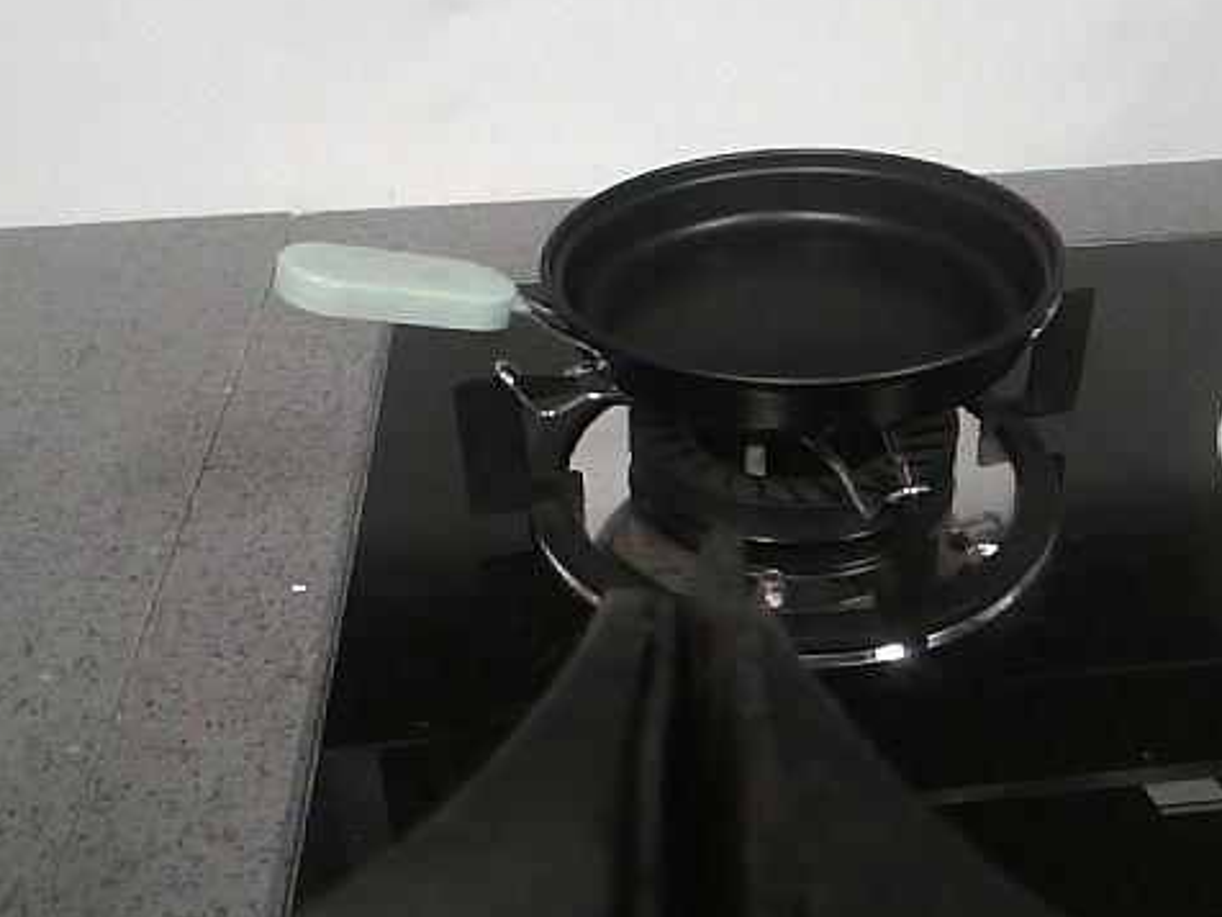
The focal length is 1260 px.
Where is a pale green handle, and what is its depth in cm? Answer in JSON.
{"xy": [327, 278], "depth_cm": 33.1}
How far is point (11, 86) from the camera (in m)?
0.59
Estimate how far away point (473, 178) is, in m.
0.65
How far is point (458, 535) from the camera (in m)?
0.42
